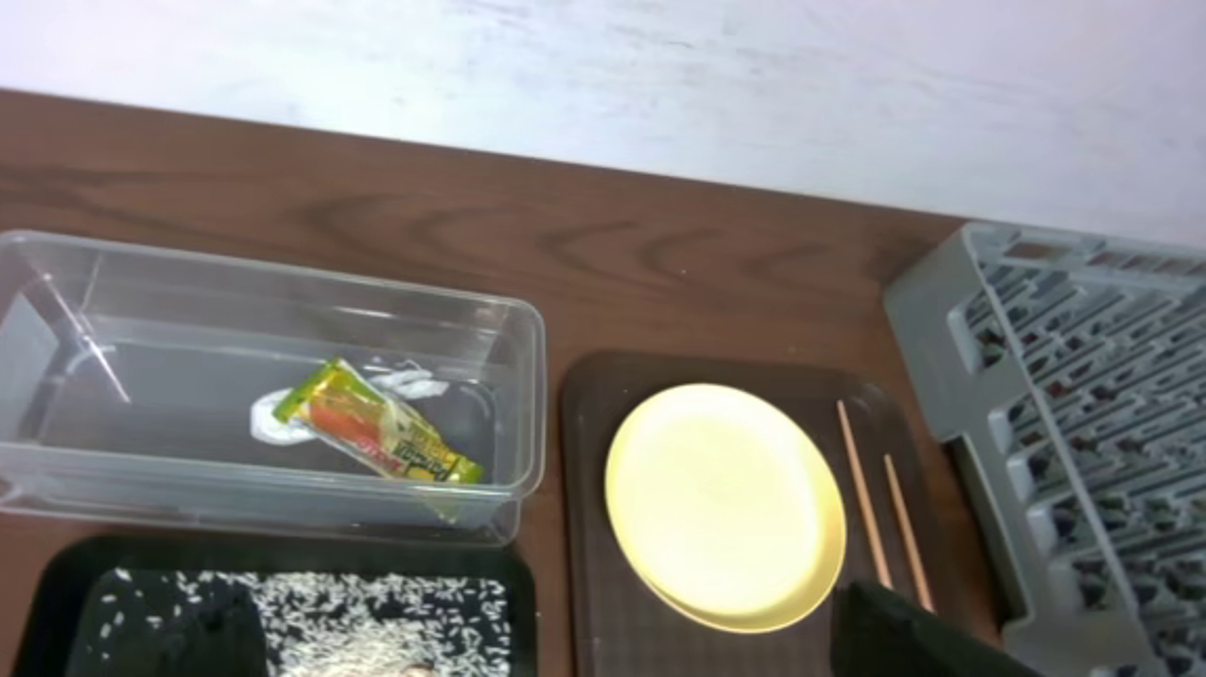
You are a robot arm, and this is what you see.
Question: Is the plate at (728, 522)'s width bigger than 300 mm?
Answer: no

